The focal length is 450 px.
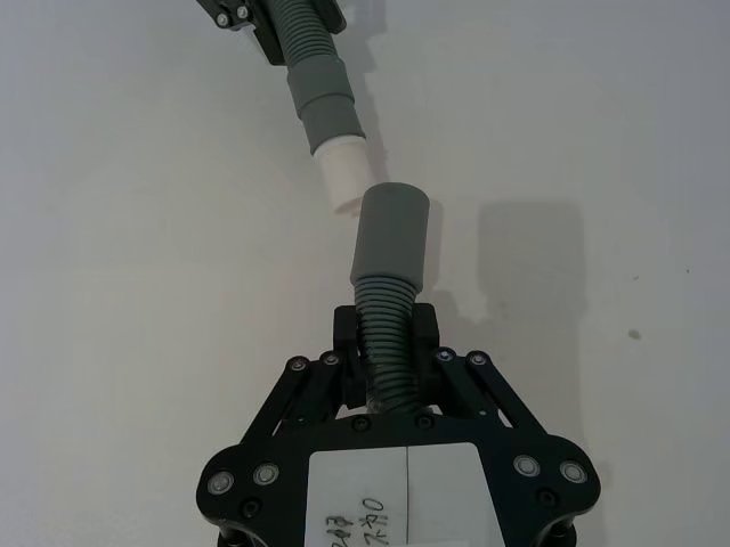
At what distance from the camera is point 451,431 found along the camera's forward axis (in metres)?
0.11

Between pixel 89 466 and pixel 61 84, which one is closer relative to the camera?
pixel 89 466

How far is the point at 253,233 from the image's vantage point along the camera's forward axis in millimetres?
218

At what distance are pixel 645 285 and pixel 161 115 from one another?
261mm

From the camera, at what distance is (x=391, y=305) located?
166 millimetres

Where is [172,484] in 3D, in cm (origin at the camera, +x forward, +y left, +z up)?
(18.0, 7.9, -8.6)

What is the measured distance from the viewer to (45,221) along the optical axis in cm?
22.9

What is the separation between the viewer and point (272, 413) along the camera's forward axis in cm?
13.2

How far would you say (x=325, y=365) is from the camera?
0.15 m

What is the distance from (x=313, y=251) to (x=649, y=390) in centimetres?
15.5

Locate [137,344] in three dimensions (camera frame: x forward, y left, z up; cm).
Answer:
(20.2, 10.4, -3.2)

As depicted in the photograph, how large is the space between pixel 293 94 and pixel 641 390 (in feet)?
0.61

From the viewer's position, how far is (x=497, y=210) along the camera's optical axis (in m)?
0.21

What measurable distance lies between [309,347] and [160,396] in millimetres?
68

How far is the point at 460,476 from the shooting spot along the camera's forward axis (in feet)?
0.33

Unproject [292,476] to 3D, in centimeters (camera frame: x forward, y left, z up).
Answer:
(10.3, 1.7, -4.7)

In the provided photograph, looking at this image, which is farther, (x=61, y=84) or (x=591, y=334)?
(x=61, y=84)

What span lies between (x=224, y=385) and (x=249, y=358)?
0.01 m

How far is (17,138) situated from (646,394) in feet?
1.12

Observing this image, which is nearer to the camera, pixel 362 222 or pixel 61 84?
pixel 362 222

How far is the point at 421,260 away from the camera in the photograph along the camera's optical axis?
0.578 ft
